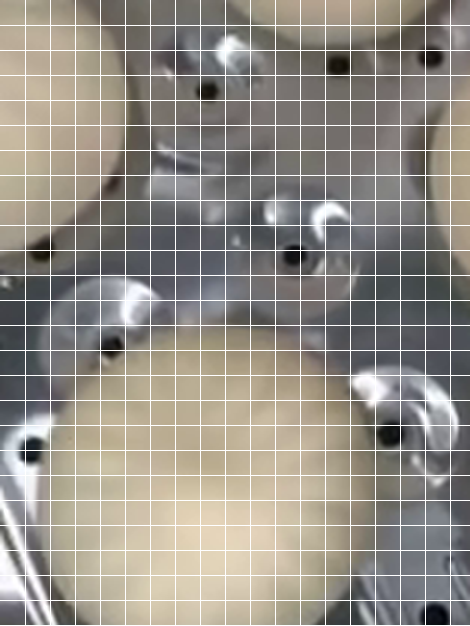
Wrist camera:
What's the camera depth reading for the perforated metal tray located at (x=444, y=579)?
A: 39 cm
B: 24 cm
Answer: B
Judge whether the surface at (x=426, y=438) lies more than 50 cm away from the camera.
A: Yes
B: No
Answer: B
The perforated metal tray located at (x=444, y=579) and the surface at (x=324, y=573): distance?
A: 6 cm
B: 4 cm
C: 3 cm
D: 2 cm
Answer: B
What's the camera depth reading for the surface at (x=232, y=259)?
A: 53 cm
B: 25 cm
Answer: B
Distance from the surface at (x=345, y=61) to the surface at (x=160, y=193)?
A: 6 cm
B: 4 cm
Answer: A
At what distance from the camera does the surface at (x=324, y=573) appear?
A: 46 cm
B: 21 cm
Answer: B
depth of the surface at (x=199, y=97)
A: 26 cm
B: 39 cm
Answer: A
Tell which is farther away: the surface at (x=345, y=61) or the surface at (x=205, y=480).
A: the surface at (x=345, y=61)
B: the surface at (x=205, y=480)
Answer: A
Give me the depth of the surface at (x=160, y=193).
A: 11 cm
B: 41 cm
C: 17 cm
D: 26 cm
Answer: D
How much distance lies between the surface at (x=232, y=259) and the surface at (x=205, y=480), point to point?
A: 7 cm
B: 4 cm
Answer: A
